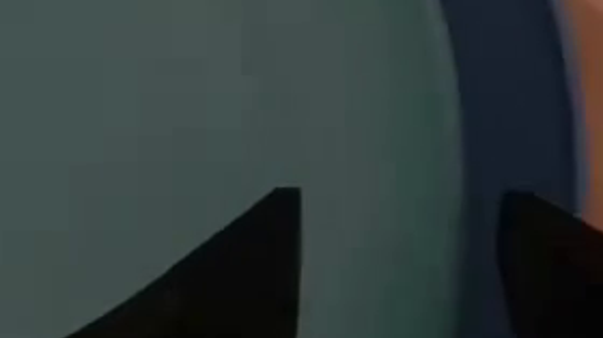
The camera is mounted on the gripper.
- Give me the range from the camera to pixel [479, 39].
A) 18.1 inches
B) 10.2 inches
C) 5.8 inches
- C
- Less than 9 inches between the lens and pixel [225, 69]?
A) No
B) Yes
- B
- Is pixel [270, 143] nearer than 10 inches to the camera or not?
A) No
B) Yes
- B
